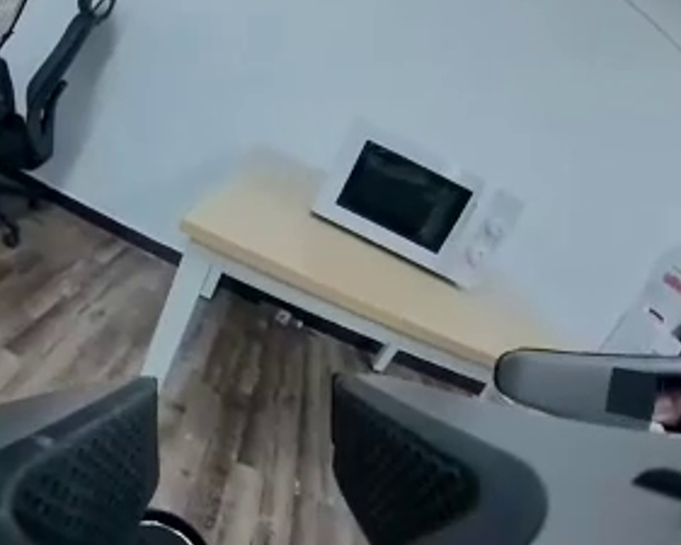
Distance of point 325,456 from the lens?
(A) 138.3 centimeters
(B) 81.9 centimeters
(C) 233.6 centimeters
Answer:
A
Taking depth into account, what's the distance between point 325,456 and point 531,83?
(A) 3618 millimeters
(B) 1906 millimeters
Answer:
B
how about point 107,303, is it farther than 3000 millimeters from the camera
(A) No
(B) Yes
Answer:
A
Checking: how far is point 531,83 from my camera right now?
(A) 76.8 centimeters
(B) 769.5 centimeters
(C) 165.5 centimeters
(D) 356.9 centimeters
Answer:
C
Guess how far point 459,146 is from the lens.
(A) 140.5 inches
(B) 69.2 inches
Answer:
B
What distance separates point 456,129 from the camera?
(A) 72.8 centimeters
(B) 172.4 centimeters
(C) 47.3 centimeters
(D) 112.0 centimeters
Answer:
B
